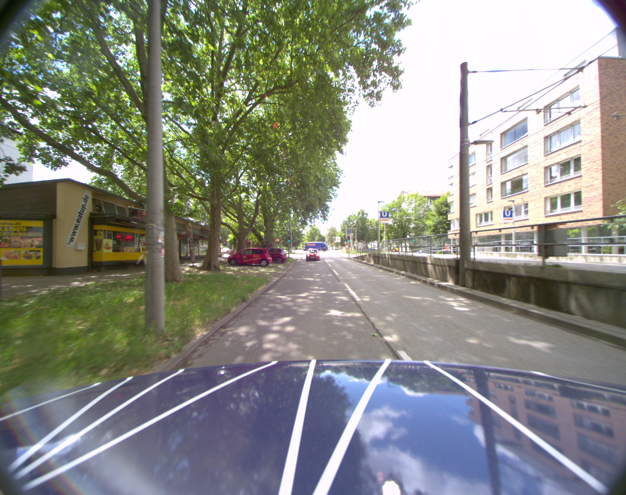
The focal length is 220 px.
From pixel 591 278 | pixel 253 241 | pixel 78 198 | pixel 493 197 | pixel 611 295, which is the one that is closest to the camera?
pixel 611 295

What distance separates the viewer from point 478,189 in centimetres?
2836

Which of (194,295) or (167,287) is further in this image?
(167,287)

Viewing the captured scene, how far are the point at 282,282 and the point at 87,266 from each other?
981 centimetres

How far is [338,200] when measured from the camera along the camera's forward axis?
36.6m

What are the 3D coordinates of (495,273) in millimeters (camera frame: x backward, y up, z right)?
(-5707, -607, 4703)

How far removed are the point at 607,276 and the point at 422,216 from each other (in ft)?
167

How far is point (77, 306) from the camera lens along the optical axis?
15.7 feet

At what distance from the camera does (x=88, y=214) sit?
11.1 metres

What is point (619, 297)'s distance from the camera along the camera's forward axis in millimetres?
3362

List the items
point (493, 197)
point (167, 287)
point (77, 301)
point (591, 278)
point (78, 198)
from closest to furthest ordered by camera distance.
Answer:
point (591, 278)
point (77, 301)
point (167, 287)
point (78, 198)
point (493, 197)

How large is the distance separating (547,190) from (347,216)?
56.6 meters

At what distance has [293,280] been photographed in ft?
37.6

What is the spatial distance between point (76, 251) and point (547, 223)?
33.7 meters

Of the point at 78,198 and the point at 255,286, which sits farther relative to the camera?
the point at 78,198

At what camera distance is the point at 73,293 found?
6.73 m

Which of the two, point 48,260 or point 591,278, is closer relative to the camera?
point 591,278

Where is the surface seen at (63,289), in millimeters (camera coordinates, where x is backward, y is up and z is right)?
(-7532, -1338, -8607)

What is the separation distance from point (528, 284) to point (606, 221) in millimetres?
20227

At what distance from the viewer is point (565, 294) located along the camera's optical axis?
4114 millimetres

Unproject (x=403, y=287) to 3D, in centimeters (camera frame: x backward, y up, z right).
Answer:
(-867, -146, 351)

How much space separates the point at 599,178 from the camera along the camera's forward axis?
1619cm

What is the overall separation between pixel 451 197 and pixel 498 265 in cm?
3310
